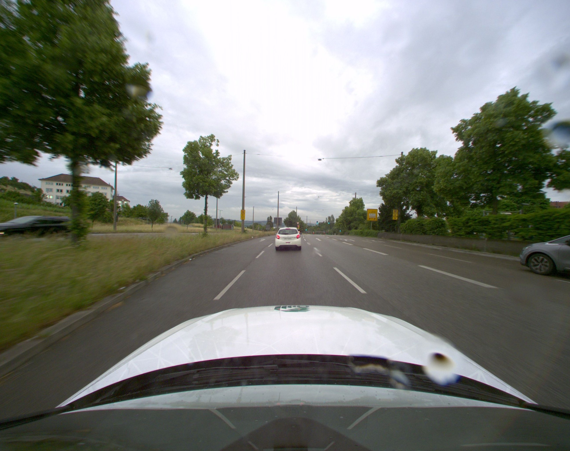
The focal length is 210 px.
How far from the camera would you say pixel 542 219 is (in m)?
10.7

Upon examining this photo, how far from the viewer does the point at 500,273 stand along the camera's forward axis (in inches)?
281

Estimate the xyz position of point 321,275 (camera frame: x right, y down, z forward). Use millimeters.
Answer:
(998, 1546, 6518)

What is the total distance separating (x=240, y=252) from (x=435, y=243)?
15830 millimetres

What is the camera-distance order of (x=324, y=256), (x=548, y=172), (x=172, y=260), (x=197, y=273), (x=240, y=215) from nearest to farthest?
1. (x=197, y=273)
2. (x=172, y=260)
3. (x=324, y=256)
4. (x=548, y=172)
5. (x=240, y=215)

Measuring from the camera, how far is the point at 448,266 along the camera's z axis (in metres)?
8.05

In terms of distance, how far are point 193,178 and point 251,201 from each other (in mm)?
11770

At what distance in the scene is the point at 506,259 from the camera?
10957 mm

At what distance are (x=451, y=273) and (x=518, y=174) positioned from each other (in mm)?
13449

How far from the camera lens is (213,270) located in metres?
7.65

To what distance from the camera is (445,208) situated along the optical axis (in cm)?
2315

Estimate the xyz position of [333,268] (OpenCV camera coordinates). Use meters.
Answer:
(1.58, 1.55, 7.61)

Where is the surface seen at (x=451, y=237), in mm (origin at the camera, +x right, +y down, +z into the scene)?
(12208, 1022, 16052)

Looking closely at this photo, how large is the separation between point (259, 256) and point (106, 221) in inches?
2961

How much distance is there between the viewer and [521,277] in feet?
21.9

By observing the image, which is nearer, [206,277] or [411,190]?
[206,277]

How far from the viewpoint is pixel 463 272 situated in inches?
274

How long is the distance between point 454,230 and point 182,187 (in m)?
21.5

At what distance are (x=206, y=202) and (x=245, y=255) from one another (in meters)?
8.84

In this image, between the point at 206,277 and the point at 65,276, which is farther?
the point at 206,277

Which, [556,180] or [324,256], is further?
[556,180]

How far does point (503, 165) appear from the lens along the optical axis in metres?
15.3

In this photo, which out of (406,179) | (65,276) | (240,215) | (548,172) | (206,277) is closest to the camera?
(65,276)
